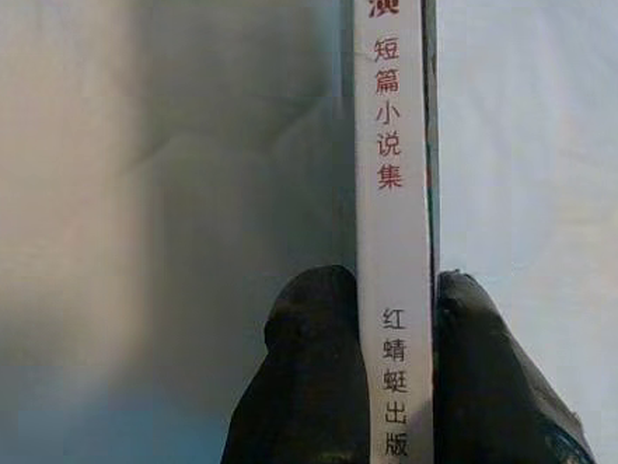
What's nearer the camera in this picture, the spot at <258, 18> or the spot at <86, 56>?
the spot at <86, 56>

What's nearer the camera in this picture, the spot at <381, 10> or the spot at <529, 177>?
the spot at <381, 10>

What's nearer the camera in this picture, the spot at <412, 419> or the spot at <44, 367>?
the spot at <412, 419>

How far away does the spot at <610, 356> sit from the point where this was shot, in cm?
approx. 23.5cm

